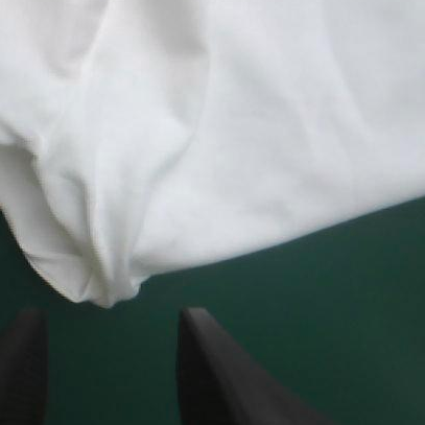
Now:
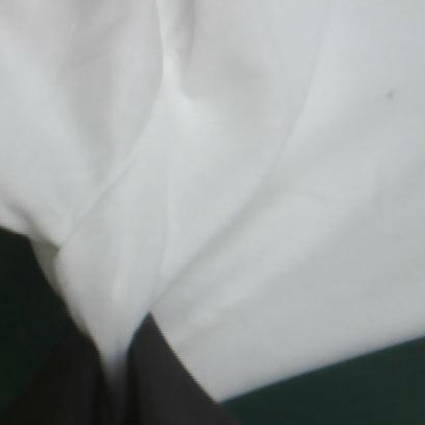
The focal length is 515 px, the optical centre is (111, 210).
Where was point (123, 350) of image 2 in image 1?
moved
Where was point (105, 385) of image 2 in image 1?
on the gripper
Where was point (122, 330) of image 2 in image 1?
moved
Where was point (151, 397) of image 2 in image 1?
on the gripper
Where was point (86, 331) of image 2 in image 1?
on the gripper
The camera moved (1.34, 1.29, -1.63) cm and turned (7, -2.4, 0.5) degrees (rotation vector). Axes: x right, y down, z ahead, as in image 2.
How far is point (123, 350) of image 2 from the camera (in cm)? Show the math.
Match in image 1: it moved, so can't triangulate
Estimated depth ≈ 10.1 cm
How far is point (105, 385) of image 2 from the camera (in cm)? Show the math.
Match in image 1: it moves with the camera, so can't triangulate
Estimated depth ≈ 9.8 cm
